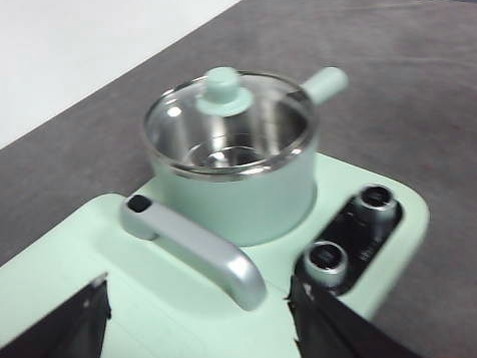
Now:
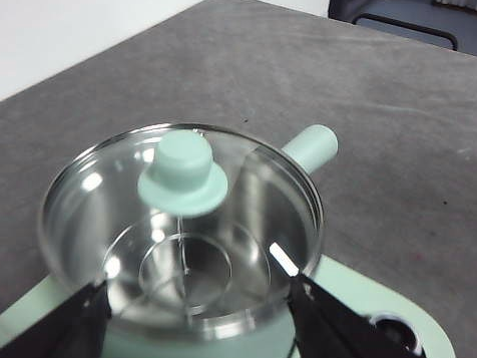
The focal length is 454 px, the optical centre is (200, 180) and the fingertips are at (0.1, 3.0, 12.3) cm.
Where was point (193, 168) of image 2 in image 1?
[227, 86]
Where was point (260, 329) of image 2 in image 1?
[274, 169]
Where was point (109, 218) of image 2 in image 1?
[186, 135]
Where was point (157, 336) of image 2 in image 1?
[214, 176]
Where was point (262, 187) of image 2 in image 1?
[276, 105]
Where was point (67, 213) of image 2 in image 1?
[161, 125]
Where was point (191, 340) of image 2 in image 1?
[232, 176]
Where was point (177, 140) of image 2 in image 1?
[218, 73]
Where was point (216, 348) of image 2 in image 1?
[248, 182]
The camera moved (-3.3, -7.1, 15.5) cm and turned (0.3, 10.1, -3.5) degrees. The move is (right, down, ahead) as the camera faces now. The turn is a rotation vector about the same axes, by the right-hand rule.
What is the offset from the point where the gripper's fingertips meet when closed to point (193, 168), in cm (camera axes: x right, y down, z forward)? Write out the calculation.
Match in image 1: (227, 86)
Lens distortion: small
With the camera's turn undone = (227, 86) rotated by (-0.3, -10.1, 3.5) degrees = (152, 87)
Parallax in y = 87 − 168 = -81 px
Pixels from centre = 87 − 180 = -93 px
Depth = (focal length × move down − pixels from centre × move ahead) ÷ parallax = (454 × (-7.1) − (-93) × 15.5) ÷ (-81) = (-3223.4 − (-1441.5)) ÷ (-81) = -1781.9 ÷ (-81) = 22.0 cm
Right of the camera = (x − centre x) × depth ÷ focal length = (193 − 200) × 22.0 ÷ 454 = -0.3 cm
Down from the camera = (y − centre y) × depth ÷ focal length = (168 − 180) × 22.0 ÷ 454 = -0.6 cm
Offset = (right, down, depth) − fingertips = (-0.3, -0.6, 22.0) − (0.1, 3.0, 12.3) = (-0.4, -3.6, 9.7) cm
If I closed now, would that point be between the fingertips? no
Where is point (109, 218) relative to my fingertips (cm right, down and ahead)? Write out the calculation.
Match in image 1: (186, 135)
Lens distortion: small
With the camera's turn undone = (186, 135) rotated by (-0.3, -10.1, 3.5) degrees = (107, 133)
Parallax in y = 133 − 218 = -85 px
Pixels from centre = 133 − 180 = -47 px
Depth = (focal length × move down − pixels from centre × move ahead) ÷ parallax = (454 × (-7.1) − (-47) × 15.5) ÷ (-85) = (-3223.4 − (-728.5)) ÷ (-85) = -2494.9 ÷ (-85) = 29.4 cm
Right of the camera = (x − centre x) × depth ÷ focal length = (109 − 200) × 29.4 ÷ 454 = -5.9 cm
Down from the camera = (y − centre y) × depth ÷ focal length = (218 − 180) × 29.4 ÷ 454 = 2.5 cm
Offset = (right, down, depth) − fingertips = (-5.9, 2.5, 29.4) − (0.1, 3.0, 12.3) = (-6.0, -0.5, 17.1) cm
If I closed now, would that point be between the fingertips? no
